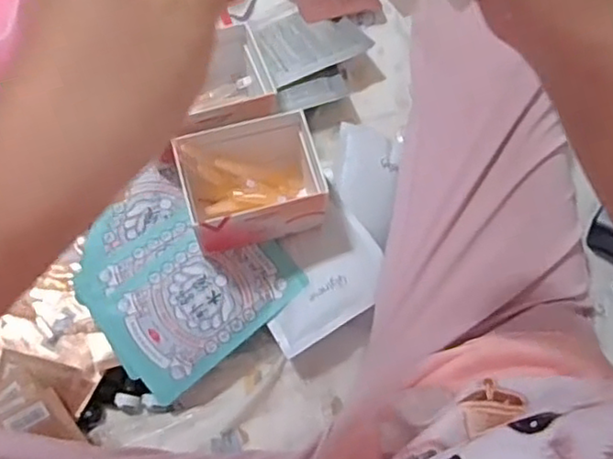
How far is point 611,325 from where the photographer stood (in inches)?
23.72

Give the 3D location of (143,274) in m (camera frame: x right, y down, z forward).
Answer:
(-0.148, 0.040, 0.586)

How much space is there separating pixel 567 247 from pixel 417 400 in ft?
0.705

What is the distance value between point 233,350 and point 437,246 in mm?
203

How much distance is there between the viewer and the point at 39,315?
585 millimetres

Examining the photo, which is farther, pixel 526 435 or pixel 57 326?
pixel 57 326

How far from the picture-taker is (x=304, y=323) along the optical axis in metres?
0.581

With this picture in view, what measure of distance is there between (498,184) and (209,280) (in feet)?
0.869

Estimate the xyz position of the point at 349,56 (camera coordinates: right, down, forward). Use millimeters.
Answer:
(45, -182, 680)

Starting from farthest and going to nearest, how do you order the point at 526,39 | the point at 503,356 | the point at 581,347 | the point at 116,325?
1. the point at 116,325
2. the point at 581,347
3. the point at 503,356
4. the point at 526,39

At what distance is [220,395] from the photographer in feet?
1.939

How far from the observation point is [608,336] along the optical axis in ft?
1.973

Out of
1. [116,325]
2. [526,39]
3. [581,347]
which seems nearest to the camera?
[526,39]

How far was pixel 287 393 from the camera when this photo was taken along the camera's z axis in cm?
59.6

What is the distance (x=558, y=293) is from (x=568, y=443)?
0.868 ft

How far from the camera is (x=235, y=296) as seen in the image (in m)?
0.585

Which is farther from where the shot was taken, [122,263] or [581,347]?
[122,263]

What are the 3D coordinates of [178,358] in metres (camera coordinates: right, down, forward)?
(-0.112, 0.113, 0.567)

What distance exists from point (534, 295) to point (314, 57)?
33.2cm

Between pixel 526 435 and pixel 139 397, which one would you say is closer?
pixel 526 435

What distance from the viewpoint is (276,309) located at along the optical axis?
0.589m

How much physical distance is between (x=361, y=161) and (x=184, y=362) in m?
0.250

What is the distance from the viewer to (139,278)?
58.5 cm
